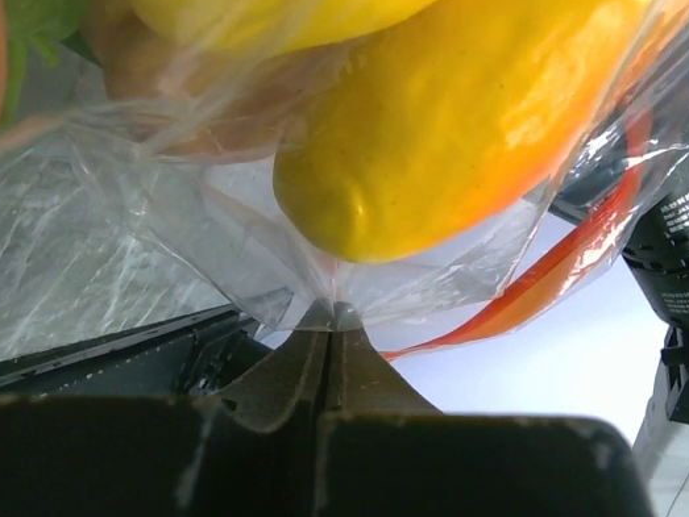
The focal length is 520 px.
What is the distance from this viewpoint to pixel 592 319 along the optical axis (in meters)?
0.782

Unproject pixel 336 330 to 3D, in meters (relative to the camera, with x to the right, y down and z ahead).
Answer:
(-0.002, 0.016, 0.117)

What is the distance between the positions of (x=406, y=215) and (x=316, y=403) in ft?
0.124

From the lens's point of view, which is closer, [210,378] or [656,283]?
[656,283]

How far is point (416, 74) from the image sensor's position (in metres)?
0.087

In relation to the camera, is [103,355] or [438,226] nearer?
[438,226]

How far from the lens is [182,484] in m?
0.033

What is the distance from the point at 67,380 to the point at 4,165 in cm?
14.6

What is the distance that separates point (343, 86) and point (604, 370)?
0.813 m

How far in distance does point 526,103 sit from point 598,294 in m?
0.786

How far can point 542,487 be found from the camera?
0.030 m

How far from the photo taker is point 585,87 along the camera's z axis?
0.294ft

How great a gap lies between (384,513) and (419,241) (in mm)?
74

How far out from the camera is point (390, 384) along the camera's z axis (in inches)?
3.41

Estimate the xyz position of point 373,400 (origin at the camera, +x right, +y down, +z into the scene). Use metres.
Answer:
(0.004, 0.022, 0.079)

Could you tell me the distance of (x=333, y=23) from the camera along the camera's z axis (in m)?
0.081

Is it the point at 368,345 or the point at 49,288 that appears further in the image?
the point at 49,288

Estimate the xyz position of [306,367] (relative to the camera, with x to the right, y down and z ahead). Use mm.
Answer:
(-7, 20, 94)

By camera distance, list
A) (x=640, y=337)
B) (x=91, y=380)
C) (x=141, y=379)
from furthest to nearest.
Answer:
(x=640, y=337)
(x=141, y=379)
(x=91, y=380)

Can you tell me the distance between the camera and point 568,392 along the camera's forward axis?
2.561ft

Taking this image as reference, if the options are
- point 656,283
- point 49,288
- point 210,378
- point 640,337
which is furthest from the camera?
point 640,337

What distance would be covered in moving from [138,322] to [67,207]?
0.134m

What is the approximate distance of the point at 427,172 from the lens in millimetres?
92
